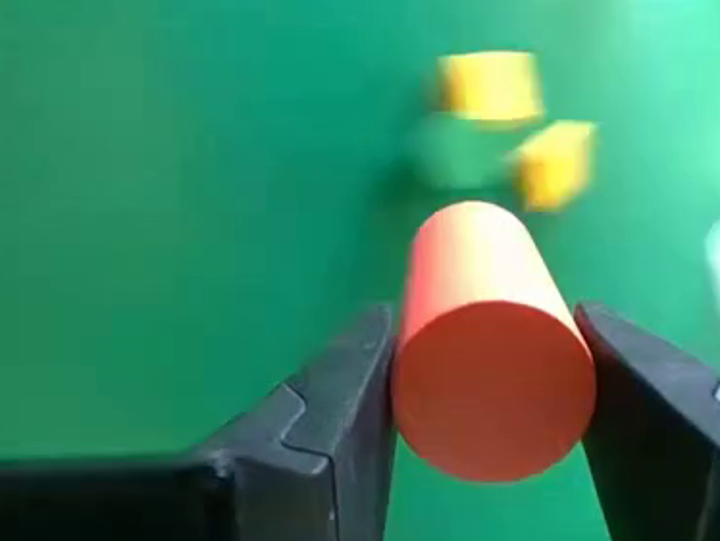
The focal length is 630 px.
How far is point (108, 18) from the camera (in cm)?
25.3
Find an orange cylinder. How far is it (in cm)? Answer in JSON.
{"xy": [493, 366], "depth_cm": 9.0}
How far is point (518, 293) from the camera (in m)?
0.092
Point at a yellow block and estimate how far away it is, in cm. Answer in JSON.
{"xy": [555, 153], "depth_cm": 30.4}
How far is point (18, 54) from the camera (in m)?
0.239
